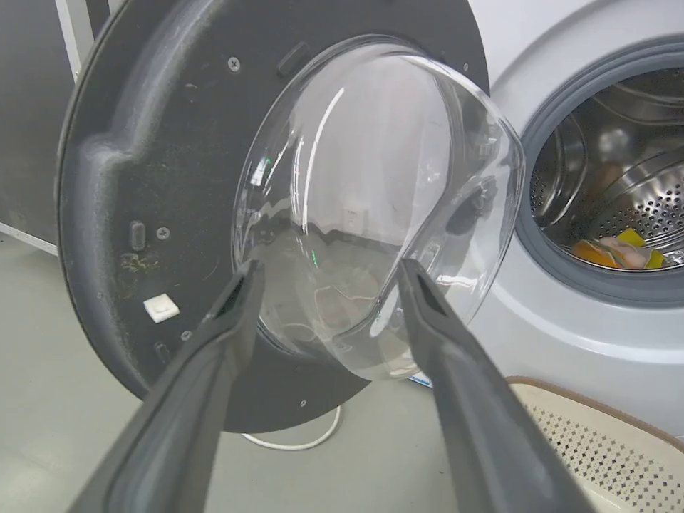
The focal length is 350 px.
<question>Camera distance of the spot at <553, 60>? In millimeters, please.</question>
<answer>424</answer>
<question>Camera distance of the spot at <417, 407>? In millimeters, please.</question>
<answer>722</answer>
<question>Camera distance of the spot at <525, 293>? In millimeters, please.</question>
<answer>563</answer>
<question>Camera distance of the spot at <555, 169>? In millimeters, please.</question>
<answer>788</answer>
